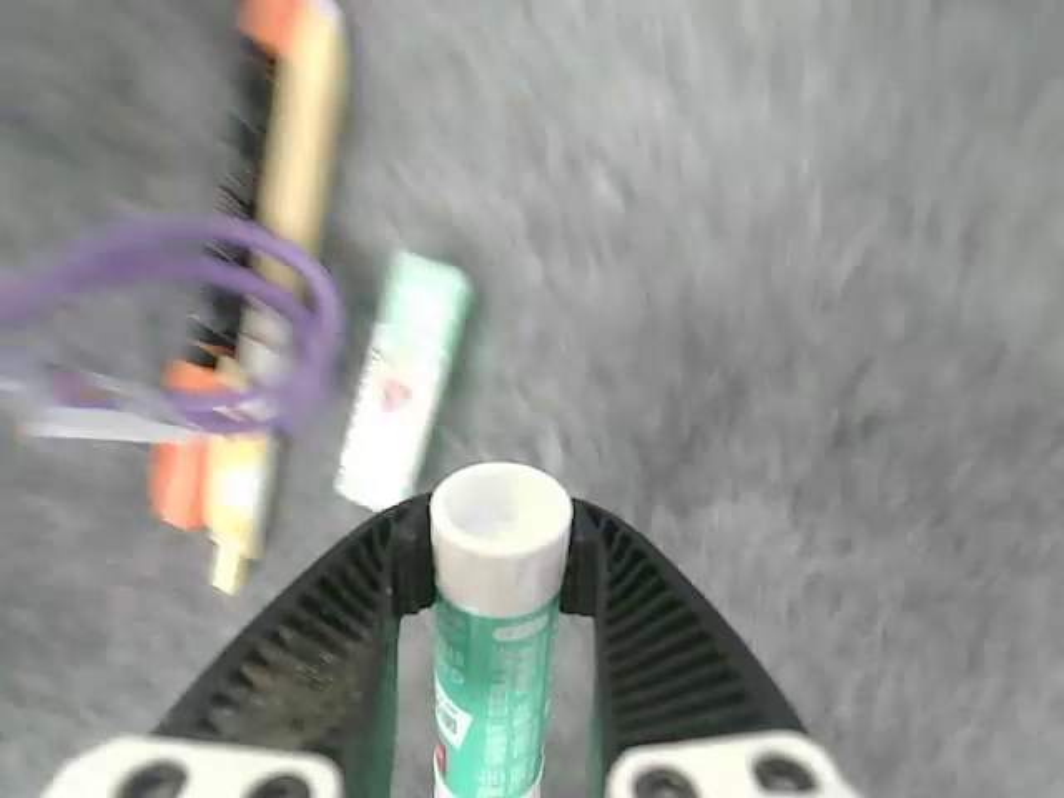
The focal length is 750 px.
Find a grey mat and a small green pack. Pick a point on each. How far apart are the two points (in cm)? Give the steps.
Grey mat: at (798, 250), depth ≈ 19.6 cm
Small green pack: at (401, 383), depth ≈ 18.4 cm
Difference in the image plane ≈ 10.7 cm
Depth difference = 19.6 - 18.4 = 1.2 cm
Straight-line distance = √(difference in the image plane² + depth difference²) = √(10.7² + 1.2²) = 10.8 cm
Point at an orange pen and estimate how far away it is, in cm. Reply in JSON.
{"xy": [188, 479], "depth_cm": 19.3}
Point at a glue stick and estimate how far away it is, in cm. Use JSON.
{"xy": [496, 657], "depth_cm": 12.2}
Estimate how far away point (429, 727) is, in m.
0.208
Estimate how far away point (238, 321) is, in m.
0.190
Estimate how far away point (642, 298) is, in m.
0.197
